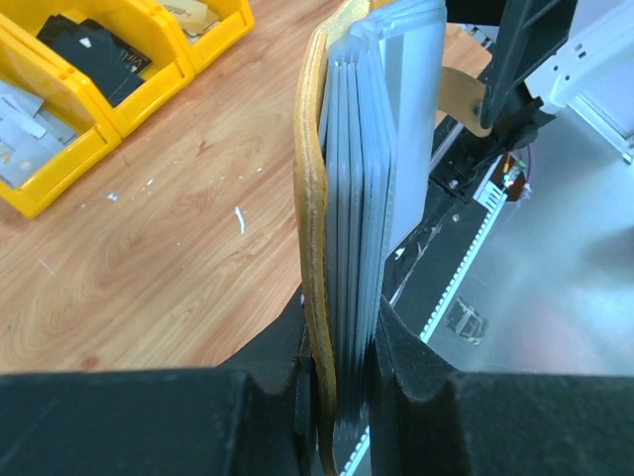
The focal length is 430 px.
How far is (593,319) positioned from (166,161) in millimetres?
636

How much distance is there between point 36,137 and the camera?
0.446 metres

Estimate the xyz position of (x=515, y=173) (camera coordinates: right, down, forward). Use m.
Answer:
(0.318, -0.104, 0.662)

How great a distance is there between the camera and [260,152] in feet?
1.789

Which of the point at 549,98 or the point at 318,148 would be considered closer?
the point at 318,148

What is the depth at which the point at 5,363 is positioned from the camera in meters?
0.400

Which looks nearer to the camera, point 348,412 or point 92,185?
point 348,412

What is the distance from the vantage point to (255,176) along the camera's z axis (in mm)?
532

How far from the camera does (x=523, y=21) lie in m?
0.151

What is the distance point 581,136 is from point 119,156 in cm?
75.6

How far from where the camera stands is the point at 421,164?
17.7cm

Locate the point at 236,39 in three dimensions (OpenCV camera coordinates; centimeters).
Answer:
(-10.3, -25.6, 56.1)

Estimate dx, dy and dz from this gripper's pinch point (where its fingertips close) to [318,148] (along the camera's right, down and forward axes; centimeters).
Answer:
(-1.1, -3.4, -8.1)

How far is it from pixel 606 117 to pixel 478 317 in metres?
0.523

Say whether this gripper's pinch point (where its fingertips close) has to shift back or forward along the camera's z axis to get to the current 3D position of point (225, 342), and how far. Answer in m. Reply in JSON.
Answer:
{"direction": "forward", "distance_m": 0.309}

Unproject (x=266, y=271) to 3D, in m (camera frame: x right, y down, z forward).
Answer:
(-0.056, 0.038, 0.497)

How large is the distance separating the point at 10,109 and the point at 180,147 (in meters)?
0.162

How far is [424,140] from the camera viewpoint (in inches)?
6.68

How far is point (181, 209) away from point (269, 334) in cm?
42.0

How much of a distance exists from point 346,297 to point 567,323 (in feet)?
2.090

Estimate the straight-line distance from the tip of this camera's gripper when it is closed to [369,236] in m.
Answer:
0.079

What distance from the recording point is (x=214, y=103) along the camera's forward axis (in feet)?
1.804

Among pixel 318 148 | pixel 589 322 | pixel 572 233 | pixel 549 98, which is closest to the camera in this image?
pixel 318 148

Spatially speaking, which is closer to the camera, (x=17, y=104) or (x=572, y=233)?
(x=17, y=104)

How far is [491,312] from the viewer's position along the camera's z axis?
0.562 meters

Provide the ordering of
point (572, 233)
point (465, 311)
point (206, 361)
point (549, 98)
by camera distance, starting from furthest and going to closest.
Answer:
point (572, 233) > point (465, 311) > point (549, 98) > point (206, 361)

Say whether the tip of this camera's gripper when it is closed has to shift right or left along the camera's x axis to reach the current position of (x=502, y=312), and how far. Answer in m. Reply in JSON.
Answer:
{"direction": "right", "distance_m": 0.244}
